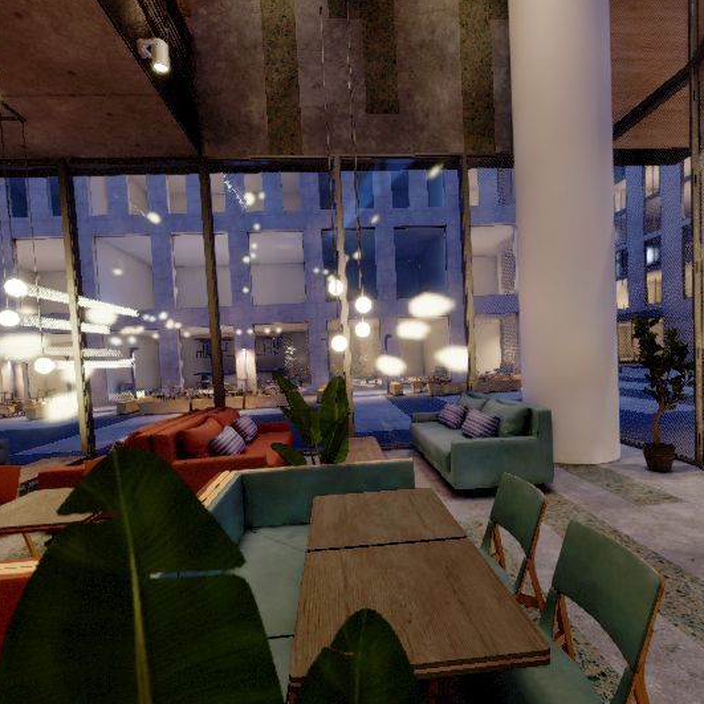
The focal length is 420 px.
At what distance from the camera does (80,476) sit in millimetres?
4042

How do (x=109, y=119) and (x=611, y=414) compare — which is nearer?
(x=611, y=414)

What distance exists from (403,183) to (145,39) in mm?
28068

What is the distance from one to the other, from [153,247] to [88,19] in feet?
69.3

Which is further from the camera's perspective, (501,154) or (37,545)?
(501,154)

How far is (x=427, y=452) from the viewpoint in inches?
212

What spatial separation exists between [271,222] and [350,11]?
57.4 ft

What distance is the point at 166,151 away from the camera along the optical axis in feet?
21.1

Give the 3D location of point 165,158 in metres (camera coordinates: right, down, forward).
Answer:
(-2.75, -2.84, 6.57)

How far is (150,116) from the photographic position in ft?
18.1

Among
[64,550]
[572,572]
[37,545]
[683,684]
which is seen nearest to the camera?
[64,550]

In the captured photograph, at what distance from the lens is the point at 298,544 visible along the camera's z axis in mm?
2408

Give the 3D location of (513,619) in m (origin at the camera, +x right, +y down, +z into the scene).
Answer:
(0.44, 0.73, 1.10)

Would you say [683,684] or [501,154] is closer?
[683,684]

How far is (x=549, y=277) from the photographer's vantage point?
5.35m

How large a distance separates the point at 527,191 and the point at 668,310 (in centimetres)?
3655

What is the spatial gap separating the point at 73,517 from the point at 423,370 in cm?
3046

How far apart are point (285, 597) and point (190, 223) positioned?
24398 millimetres

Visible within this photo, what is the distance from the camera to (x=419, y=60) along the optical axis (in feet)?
22.2

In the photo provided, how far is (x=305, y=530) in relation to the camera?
2578 millimetres

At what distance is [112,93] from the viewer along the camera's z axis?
506 cm

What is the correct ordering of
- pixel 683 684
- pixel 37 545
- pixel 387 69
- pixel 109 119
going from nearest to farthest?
pixel 683 684 < pixel 37 545 < pixel 109 119 < pixel 387 69

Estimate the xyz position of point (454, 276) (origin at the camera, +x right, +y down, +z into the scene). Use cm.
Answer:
(579, -417, 2397)
